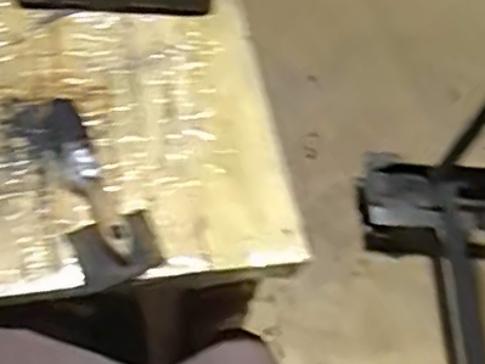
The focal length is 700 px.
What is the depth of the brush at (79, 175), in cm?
51.5
